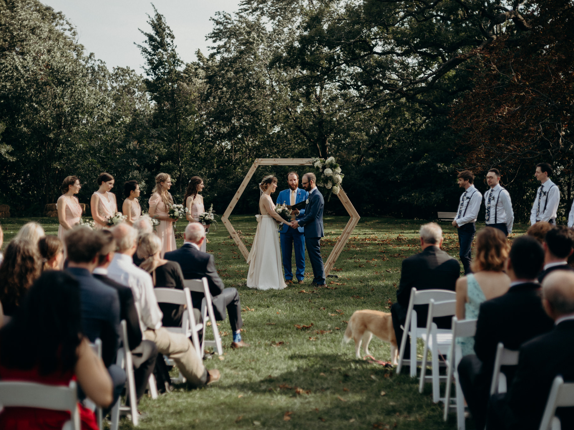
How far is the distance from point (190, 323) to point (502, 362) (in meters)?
2.91

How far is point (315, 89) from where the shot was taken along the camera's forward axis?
99.8ft

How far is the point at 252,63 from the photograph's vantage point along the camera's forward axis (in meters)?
31.5

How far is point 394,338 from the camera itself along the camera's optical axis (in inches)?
214

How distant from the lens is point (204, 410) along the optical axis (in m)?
4.27

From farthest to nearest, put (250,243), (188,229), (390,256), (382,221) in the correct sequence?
(382,221) → (250,243) → (390,256) → (188,229)

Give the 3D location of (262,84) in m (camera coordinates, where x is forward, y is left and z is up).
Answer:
(31.64, 1.55, 8.26)

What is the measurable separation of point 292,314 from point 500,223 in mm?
4416

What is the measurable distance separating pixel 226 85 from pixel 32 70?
12.2 metres

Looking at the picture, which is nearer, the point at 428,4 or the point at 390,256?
the point at 390,256

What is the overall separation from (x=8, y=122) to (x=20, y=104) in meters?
2.50

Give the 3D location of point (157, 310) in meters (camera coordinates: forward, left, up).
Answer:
(4.22, 1.09, -0.81)

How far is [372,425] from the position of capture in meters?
3.96

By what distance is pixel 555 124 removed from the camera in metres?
15.8

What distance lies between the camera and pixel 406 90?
82.1ft

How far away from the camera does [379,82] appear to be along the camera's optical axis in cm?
2518

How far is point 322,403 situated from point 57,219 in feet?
96.5

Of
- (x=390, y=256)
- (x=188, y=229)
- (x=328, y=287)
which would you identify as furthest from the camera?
(x=390, y=256)

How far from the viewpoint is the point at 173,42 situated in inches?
1386

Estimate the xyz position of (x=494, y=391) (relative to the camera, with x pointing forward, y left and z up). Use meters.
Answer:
(3.15, -1.32, -1.12)

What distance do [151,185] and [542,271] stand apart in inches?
1330

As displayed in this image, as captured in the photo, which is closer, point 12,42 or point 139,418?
point 139,418
